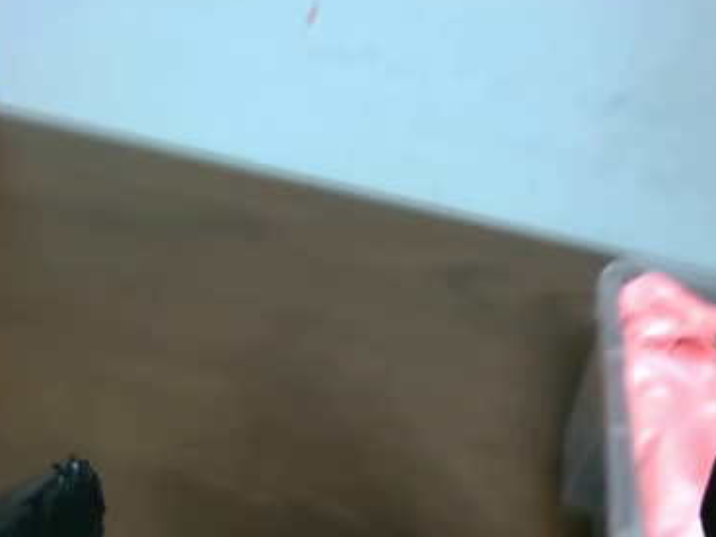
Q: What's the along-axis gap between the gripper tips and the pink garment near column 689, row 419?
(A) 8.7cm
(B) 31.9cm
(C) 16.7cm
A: (C)
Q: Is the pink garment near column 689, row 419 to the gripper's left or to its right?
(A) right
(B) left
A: (A)
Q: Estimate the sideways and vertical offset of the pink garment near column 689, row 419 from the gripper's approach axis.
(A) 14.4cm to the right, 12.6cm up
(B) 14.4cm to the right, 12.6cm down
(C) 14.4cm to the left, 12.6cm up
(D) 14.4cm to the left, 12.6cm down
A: (B)
